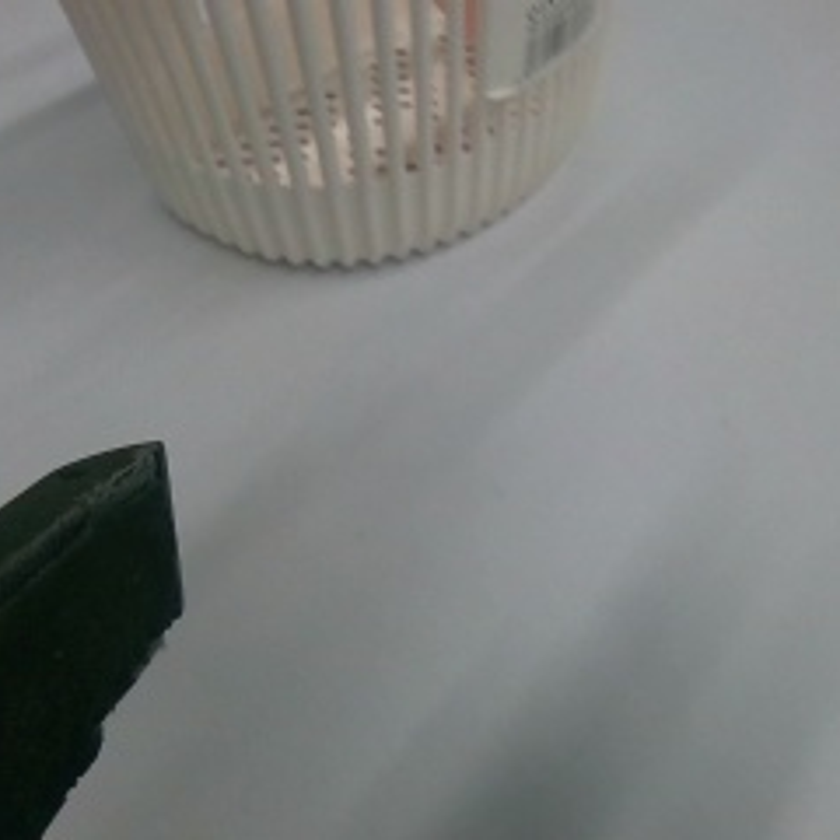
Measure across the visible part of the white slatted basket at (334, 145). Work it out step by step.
Physical size ≈ 12.3 cm
Edge pixels: (131, 133), (575, 133)
Apparent size = 575 − 131 = 444 px
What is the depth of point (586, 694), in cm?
15.0
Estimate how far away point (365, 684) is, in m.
0.151
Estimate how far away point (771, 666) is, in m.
0.154
